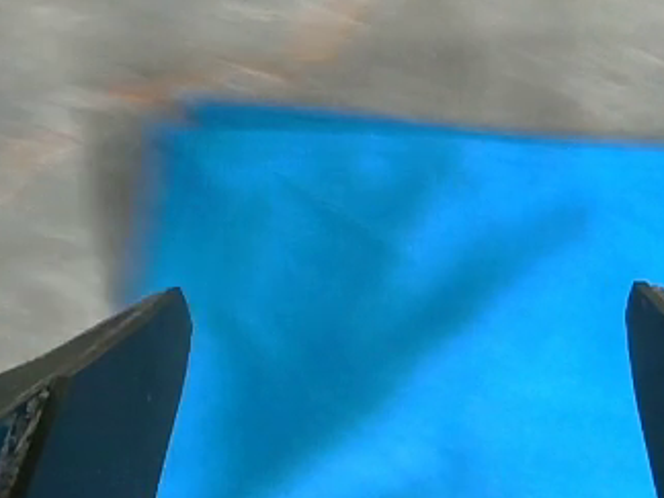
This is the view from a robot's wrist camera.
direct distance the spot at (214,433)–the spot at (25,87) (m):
0.109
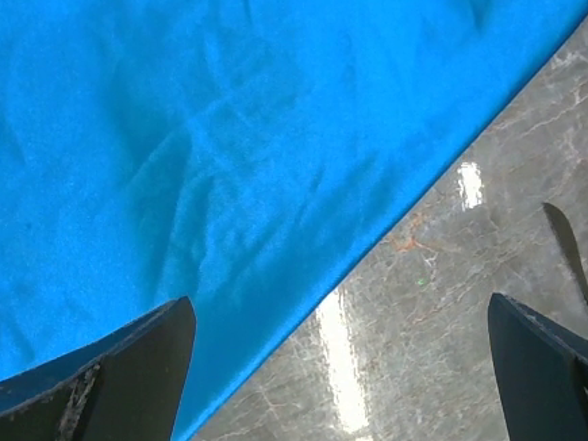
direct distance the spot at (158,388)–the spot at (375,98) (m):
0.255
